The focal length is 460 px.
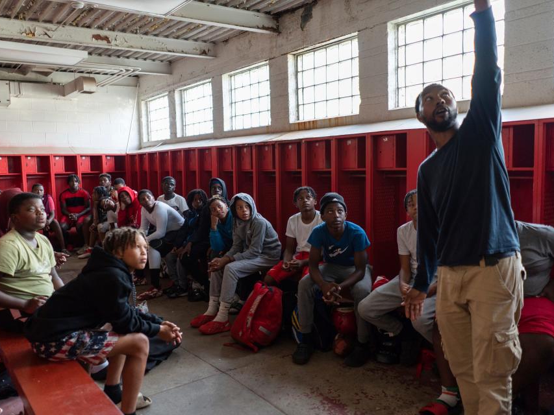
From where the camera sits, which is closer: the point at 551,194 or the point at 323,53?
the point at 551,194

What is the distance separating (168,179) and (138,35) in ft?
9.18

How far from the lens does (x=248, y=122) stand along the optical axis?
860cm

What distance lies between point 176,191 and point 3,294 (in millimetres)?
6368

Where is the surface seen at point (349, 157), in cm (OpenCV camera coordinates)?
(85, -59, 539)

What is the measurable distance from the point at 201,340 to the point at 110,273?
2182mm

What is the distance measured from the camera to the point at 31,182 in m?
10.1

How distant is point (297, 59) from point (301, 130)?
3.92ft

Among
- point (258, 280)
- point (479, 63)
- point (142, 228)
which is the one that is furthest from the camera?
point (142, 228)

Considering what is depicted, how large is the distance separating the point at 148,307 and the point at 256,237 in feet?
5.64

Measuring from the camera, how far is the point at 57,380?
2381 mm

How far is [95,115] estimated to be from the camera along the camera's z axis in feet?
37.0

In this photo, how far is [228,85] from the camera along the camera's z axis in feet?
29.2

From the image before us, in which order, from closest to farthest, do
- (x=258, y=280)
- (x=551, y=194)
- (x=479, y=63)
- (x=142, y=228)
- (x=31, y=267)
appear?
(x=479, y=63) < (x=31, y=267) < (x=551, y=194) < (x=258, y=280) < (x=142, y=228)

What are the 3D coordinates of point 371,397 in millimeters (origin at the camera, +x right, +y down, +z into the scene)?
(671, 1344, 3256)

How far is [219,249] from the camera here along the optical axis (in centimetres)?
548

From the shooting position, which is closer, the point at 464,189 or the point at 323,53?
the point at 464,189

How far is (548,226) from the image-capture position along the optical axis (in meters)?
3.10

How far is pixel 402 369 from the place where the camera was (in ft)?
12.0

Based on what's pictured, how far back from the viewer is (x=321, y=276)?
4.11 m

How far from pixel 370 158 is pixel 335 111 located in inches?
79.2

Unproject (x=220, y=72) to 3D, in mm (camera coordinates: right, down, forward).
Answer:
(-1097, -2615, 8884)

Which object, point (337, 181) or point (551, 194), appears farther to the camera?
point (337, 181)
